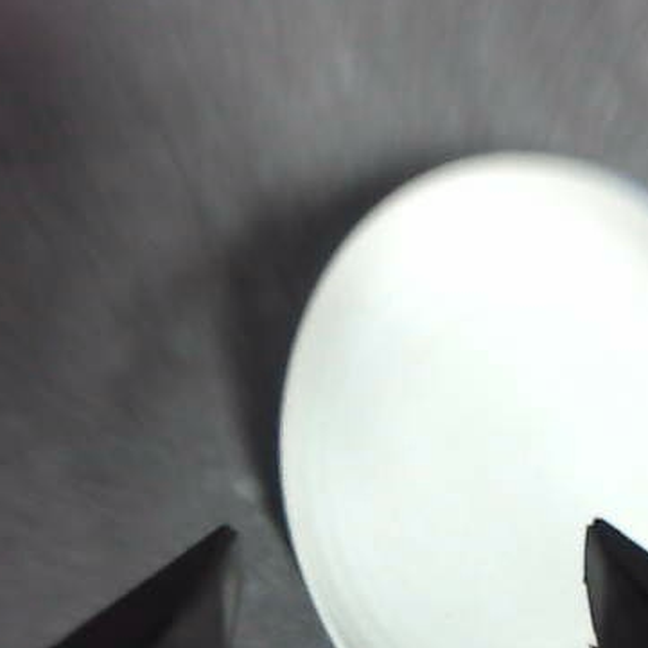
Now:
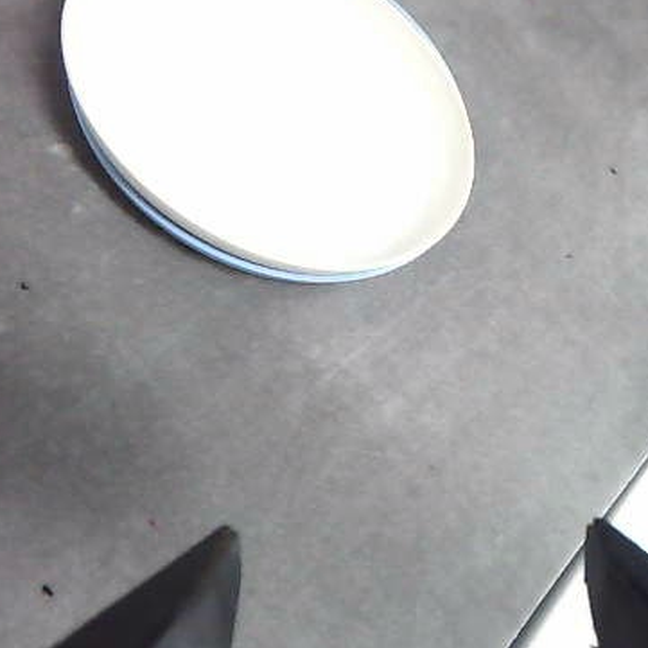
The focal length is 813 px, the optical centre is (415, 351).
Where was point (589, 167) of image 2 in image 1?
out of view
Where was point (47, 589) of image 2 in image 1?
out of view
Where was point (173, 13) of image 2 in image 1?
[436, 281]
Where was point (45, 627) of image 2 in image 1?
out of view
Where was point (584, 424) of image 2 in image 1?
out of view
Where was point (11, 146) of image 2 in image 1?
[185, 482]
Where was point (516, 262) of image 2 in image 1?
out of view
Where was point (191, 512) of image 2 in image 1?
out of view
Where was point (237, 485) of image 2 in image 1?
out of view
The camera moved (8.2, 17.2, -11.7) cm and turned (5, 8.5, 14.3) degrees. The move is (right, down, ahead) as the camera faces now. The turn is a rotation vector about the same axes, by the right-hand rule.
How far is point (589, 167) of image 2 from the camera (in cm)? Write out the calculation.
Match in image 1: out of view, so can't triangulate
Estimated depth ≈ 51.2 cm
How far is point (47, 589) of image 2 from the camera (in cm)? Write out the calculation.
Match in image 1: out of view, so can't triangulate
Estimated depth ≈ 29.9 cm
